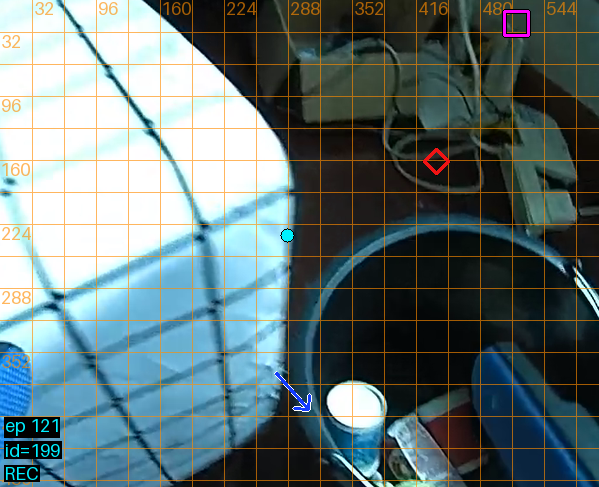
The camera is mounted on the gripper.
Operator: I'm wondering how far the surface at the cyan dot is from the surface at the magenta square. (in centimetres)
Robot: 85.7 centimeters
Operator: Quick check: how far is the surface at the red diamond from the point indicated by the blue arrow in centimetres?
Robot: 56.8 centimeters
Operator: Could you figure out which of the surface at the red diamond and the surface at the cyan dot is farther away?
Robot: the surface at the red diamond
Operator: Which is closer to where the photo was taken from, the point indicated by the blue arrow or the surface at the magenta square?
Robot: the point indicated by the blue arrow
